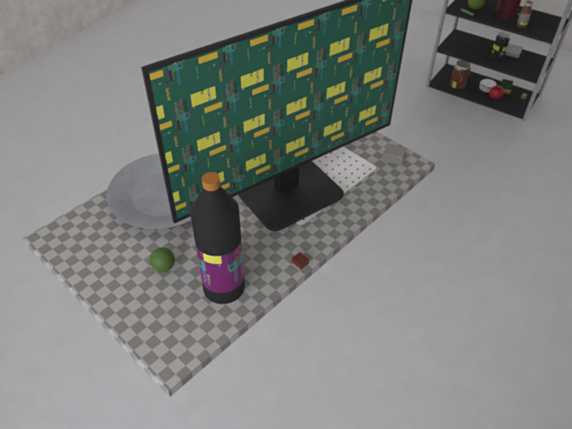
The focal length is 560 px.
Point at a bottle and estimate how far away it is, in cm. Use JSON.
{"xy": [218, 242], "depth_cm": 100.8}
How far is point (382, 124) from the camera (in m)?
1.402
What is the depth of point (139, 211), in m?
1.319
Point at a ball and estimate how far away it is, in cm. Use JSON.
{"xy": [162, 259], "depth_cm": 116.8}
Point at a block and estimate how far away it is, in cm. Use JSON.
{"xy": [300, 260], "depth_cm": 121.1}
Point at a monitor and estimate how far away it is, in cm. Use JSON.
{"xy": [277, 106], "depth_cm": 114.6}
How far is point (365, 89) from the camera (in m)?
1.274
